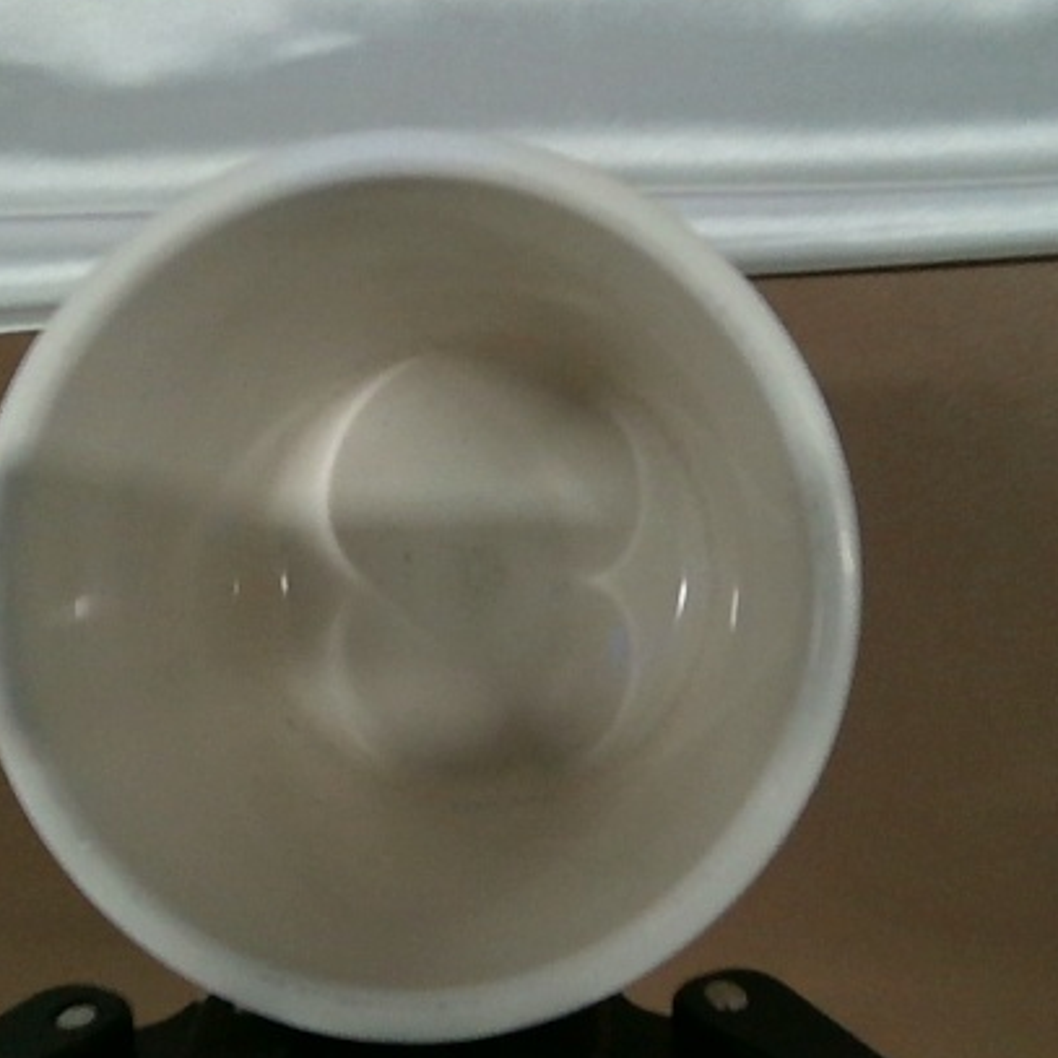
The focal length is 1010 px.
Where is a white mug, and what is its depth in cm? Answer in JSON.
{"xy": [414, 541], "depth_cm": 17.7}
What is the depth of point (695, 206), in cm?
21.9
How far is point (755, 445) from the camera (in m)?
0.109
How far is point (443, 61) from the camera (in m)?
0.223
